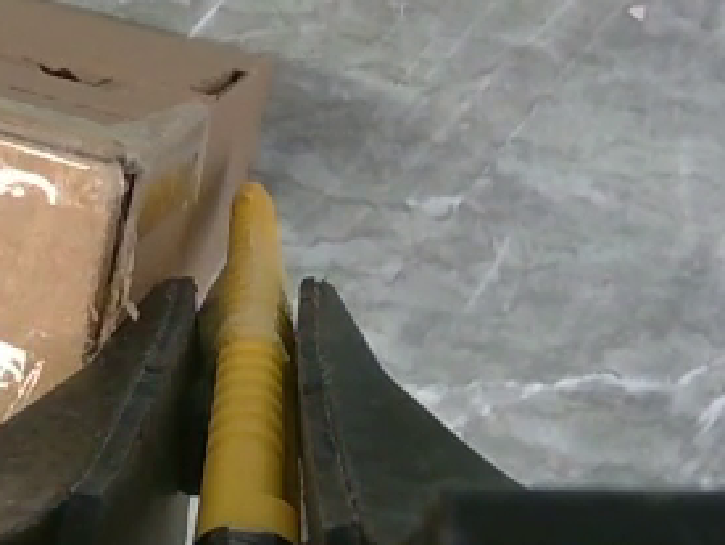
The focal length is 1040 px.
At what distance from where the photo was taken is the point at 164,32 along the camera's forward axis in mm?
300

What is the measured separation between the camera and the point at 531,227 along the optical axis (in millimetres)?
339

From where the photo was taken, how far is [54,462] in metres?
0.083

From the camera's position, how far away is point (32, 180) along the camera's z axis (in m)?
0.108

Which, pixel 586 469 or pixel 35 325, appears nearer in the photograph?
pixel 35 325

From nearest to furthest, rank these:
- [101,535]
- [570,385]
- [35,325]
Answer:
[101,535]
[35,325]
[570,385]

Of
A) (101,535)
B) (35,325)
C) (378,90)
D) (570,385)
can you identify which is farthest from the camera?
(570,385)

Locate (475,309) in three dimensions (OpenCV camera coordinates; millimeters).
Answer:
(37, 12, 347)

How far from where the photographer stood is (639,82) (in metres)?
0.328

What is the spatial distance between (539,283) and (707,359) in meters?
0.066

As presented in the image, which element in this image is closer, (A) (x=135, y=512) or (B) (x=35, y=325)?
(A) (x=135, y=512)

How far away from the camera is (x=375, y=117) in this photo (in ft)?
1.057

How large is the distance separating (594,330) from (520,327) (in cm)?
2.5

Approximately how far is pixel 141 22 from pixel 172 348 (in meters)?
0.212

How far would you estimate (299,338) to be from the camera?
12.2cm

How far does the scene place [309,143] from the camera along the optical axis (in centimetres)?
32.2

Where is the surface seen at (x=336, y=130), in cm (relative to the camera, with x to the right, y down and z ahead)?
(-0.9, -4.5, 32.2)

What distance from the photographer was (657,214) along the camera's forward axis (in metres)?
0.343

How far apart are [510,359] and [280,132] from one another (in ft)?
0.356

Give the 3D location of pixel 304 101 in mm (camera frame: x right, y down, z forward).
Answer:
(-18, -53, 318)

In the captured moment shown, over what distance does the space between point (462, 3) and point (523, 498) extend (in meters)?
0.294

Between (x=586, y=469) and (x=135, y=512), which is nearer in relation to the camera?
(x=135, y=512)

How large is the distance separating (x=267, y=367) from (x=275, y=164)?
0.686ft
